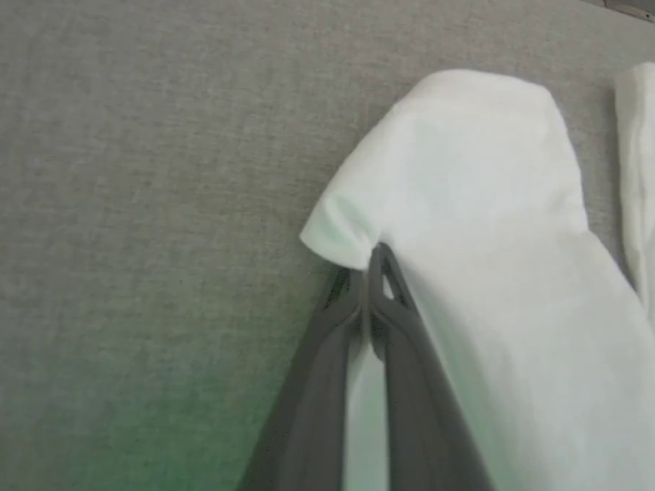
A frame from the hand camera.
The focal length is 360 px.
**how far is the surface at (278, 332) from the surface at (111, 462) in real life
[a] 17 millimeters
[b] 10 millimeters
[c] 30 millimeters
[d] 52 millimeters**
d

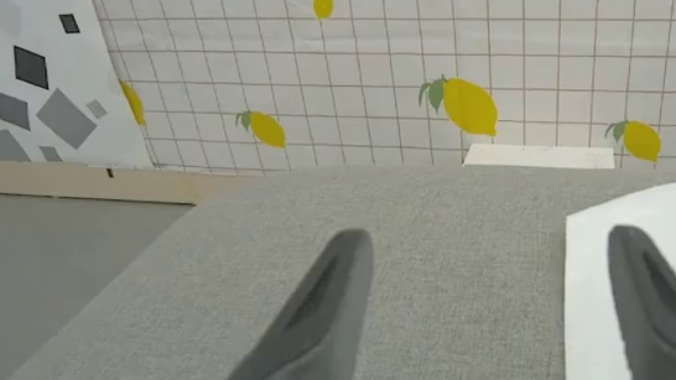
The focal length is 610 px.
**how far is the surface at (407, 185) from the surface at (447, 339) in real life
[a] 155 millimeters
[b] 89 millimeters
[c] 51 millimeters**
a

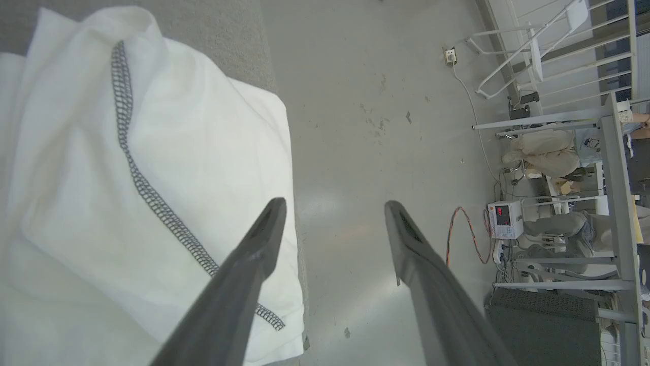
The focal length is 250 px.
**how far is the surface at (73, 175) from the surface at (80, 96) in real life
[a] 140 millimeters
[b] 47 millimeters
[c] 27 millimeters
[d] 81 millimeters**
b

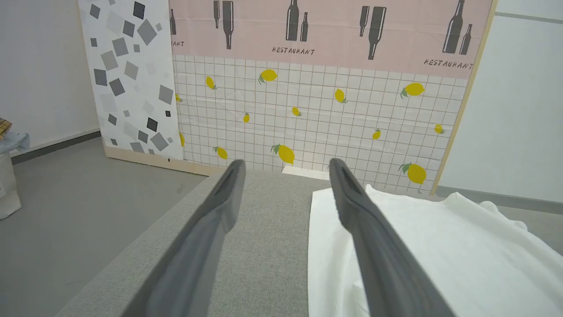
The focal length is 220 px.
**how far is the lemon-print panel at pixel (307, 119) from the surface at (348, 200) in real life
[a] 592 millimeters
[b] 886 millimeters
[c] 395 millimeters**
b

